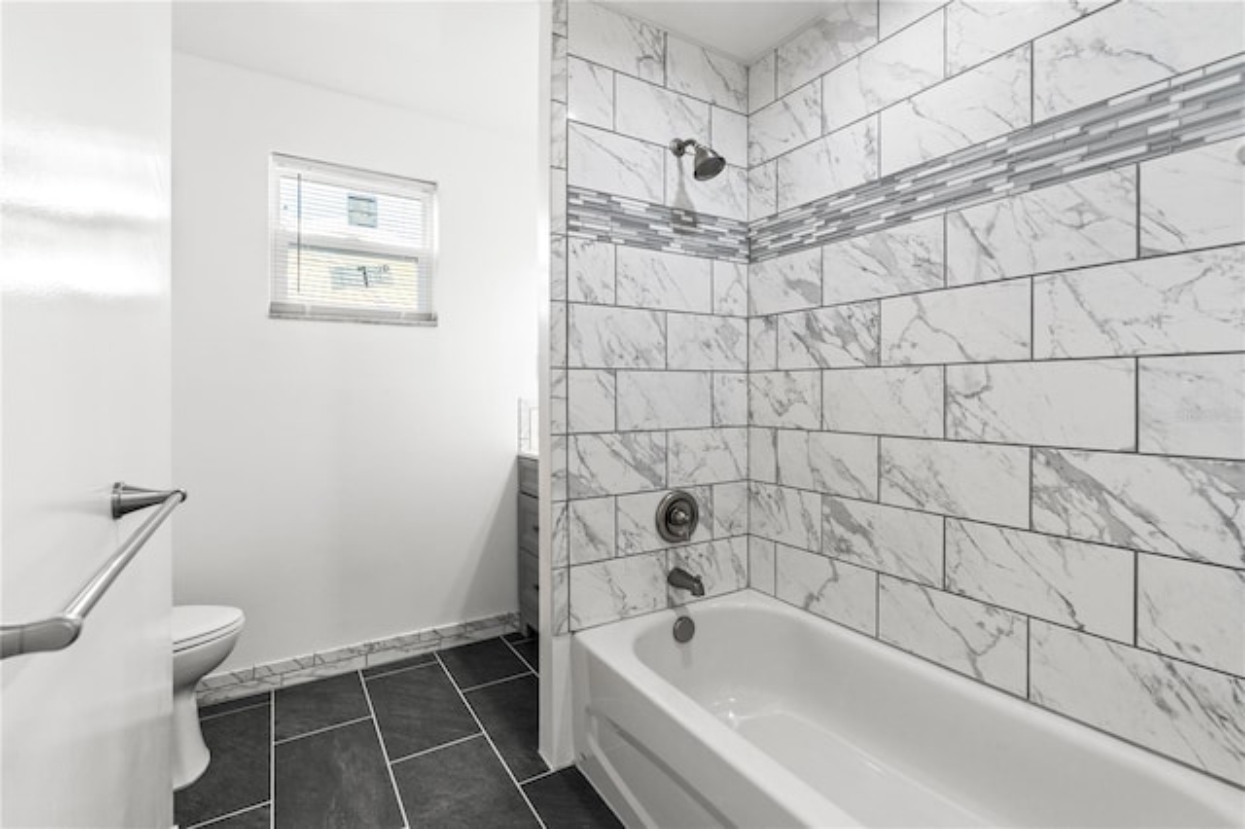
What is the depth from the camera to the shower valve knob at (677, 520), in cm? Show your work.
Opposite edges: (678, 490), (678, 543)
True size across the view: about 19.3 cm
Size in pixels = 543 - 490 = 53 px
Focal length: about 560 px
Depth = focal length * true size / size in pixels = 560 * 19.3 / 53 = 203.9 cm
